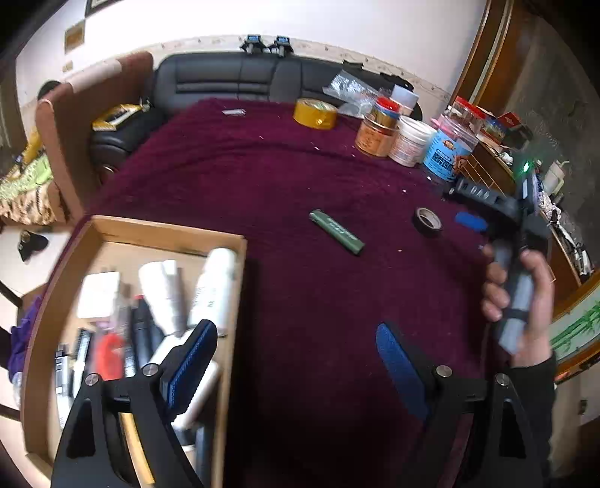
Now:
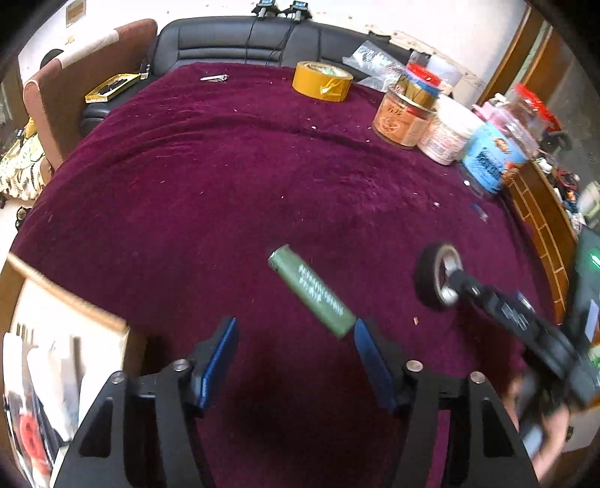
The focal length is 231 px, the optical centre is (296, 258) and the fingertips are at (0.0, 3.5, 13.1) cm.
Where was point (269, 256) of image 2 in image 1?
[309, 214]
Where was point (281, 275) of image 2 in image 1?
[317, 223]
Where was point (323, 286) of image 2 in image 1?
[342, 227]
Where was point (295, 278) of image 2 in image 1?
[326, 223]
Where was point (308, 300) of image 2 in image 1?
[335, 233]
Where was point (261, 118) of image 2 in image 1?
[281, 142]
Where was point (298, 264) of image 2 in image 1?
[327, 217]
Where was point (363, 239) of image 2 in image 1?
[359, 209]
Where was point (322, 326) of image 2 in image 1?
[344, 249]
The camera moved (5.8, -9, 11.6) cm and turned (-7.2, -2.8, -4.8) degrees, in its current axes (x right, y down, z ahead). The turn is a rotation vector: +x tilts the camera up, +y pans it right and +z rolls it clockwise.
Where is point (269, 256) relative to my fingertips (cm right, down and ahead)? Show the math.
Match in image 1: (309, 214)
Lens distortion: small
Corrected for the turn = (309, 214) rotated by (7.2, 2.8, 4.8) degrees = (326, 185)
Shift in y = 185 - 256 = -71 px
Pixels from centre = 185 - 258 = -73 px
Depth = (focal length * move down - pixels from centre * move ahead) / shift = (231 * (-9) - (-73) * 11.6) / (-71) = (-2079 - (-846.8)) / (-71) = -1232.2 / (-71) = 17.4 cm
Right of the camera = (x - centre x) * depth / focal length = (269 - 296) * 17.4 / 231 = -2.0 cm
Down from the camera = (y - centre y) * depth / focal length = (256 - 258) * 17.4 / 231 = -0.2 cm
From the fingertips = (right, down, depth) - fingertips = (-2.0, -0.2, 17.4) - (0.0, 3.5, 13.1) = (-2.0, -3.7, 4.3) cm
Is that point where the fingertips would close? no
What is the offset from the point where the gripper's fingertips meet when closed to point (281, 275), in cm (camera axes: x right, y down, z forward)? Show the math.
Match in image 1: (317, 223)
Lens distortion: small
Corrected for the turn = (317, 223) rotated by (7.2, 2.8, 4.8) degrees = (333, 195)
Shift in y = 195 - 275 = -80 px
Pixels from centre = 195 - 258 = -63 px
Depth = (focal length * move down - pixels from centre * move ahead) / shift = (231 * (-9) - (-63) * 11.6) / (-80) = (-2079 - (-730.8)) / (-80) = -1348.2 / (-80) = 16.9 cm
Right of the camera = (x - centre x) * depth / focal length = (281 - 296) * 16.9 / 231 = -1.1 cm
Down from the camera = (y - centre y) * depth / focal length = (275 - 258) * 16.9 / 231 = 1.2 cm
From the fingertips = (right, down, depth) - fingertips = (-1.1, 1.2, 16.9) - (0.0, 3.5, 13.1) = (-1.1, -2.3, 3.8) cm
Is that point where the fingertips would close? no
